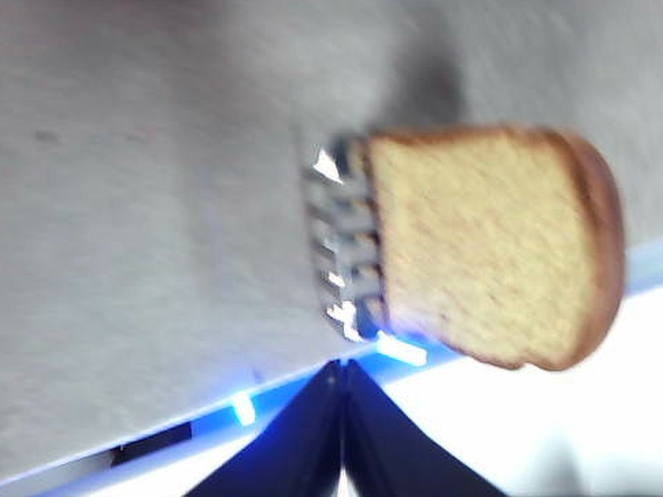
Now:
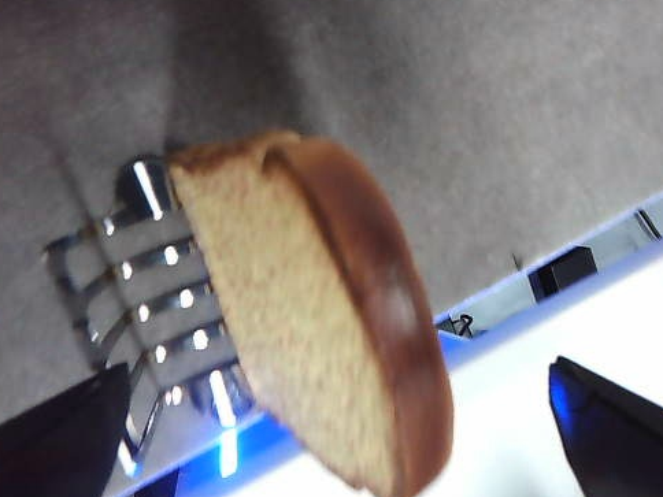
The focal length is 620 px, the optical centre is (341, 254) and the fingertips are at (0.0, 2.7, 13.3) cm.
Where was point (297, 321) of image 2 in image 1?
[506, 247]
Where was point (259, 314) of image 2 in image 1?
[449, 248]
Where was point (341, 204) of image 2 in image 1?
[594, 166]
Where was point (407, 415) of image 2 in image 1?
[604, 298]
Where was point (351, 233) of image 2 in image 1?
[600, 185]
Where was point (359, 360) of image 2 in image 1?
[575, 265]
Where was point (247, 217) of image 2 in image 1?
[476, 174]
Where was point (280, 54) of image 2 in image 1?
[457, 80]
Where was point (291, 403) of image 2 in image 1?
[456, 315]
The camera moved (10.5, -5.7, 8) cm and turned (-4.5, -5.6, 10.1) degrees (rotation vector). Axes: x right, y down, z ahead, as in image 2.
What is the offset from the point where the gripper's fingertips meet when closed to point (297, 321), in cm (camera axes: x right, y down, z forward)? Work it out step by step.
In image 1: (506, 247)
Lens distortion: small
With the camera's turn undone = (506, 247) rotated by (4.5, 5.6, -10.1) degrees = (565, 162)
Shift in x = 565 - 297 = 268 px
Pixels from centre = 565 - 341 = 224 px
Depth = (focal length · move right - pixels from centre · move ahead) / shift = (620 · 10.5 - 224 · 8) / 268 = (6510 - 1792) / 268 = 4718 / 268 = 17.6 cm
Right of the camera = (x - centre x) · depth / focal length = (297 - 341) · 17.6 / 620 = -1.2 cm
Down from the camera = (y - centre y) · depth / focal length = (321 - 254) · 17.6 / 620 = 1.9 cm
Offset = (right, down, depth) - fingertips = (-1.2, 1.9, 17.6) - (0.0, 2.7, 13.3) = (-1.2, -0.8, 4.3) cm
If I closed now, would that point be between the fingertips? no
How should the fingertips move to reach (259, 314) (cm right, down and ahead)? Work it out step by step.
In image 1: (449, 248)
Lens distortion: small
With the camera's turn undone = (449, 248) rotated by (4.5, 5.6, -10.1) degrees = (506, 174)
Shift in x = 506 - 259 = 247 px
Pixels from centre = 506 - 341 = 165 px
Depth = (focal length · move right - pixels from centre · move ahead) / shift = (620 · 10.5 - 165 · 8) / 247 = (6510 - 1320) / 247 = 5190 / 247 = 21.0 cm
Right of the camera = (x - centre x) · depth / focal length = (259 - 341) · 21.0 / 620 = -2.8 cm
Down from the camera = (y - centre y) · depth / focal length = (314 - 254) · 21.0 / 620 = 2.0 cm
Offset = (right, down, depth) - fingertips = (-2.8, 2.0, 21.0) - (0.0, 2.7, 13.3) = (-2.8, -0.7, 7.7) cm
If I closed now, would that point be between the fingertips? no
